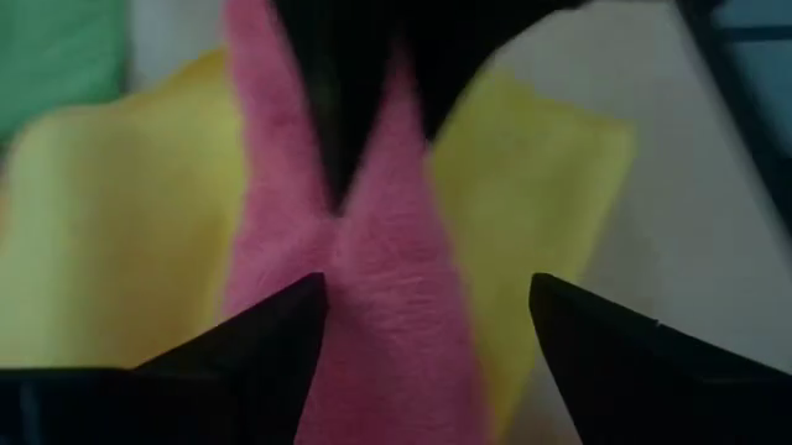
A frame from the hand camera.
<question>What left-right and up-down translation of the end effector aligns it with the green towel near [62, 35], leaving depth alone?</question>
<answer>Move 18.5cm to the left and 7.9cm up.</answer>
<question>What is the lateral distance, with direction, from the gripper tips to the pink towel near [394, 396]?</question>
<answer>About 1.2cm to the left, I think.</answer>
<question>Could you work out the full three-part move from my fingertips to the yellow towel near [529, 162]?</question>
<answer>Approximately 4.5cm to the right, 2.3cm up and 7.4cm forward.</answer>
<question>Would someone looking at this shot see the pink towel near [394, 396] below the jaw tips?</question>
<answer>Yes.</answer>
